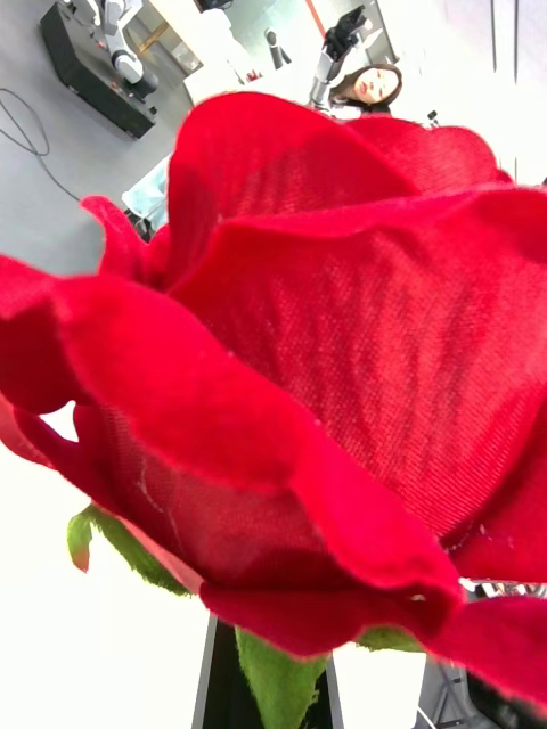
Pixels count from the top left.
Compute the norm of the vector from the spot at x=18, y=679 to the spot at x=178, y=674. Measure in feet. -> 0.6
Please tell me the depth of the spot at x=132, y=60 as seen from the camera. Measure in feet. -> 10.0
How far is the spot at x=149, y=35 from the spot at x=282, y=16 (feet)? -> 4.8
